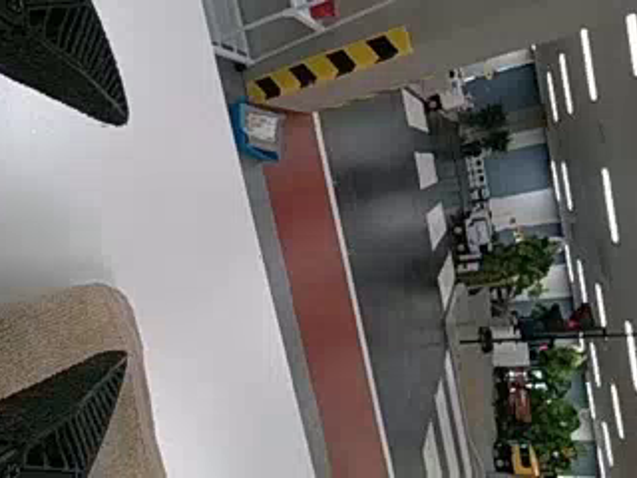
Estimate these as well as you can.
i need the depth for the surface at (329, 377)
about 8.6 feet
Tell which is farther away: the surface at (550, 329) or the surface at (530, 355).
the surface at (530, 355)
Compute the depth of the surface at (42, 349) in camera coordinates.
about 0.7 feet
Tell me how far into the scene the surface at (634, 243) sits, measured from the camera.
about 21.3 feet
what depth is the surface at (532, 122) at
about 40.7 feet
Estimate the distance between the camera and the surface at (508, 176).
about 40.9 feet
